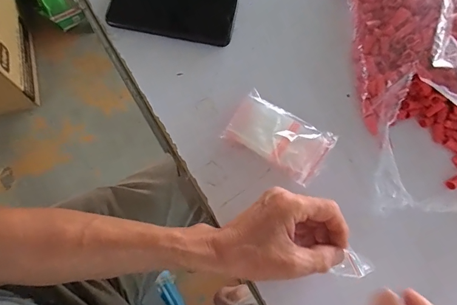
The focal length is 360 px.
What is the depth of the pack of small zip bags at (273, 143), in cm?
40.9
